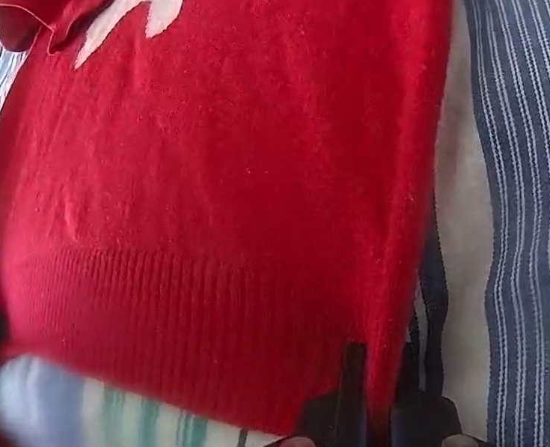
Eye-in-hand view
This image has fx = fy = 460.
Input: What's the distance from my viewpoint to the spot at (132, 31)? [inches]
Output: about 9.0 inches
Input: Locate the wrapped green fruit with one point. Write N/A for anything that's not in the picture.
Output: N/A
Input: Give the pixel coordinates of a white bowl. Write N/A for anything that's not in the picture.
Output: N/A
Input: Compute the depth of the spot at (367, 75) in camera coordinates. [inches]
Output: about 5.0 inches
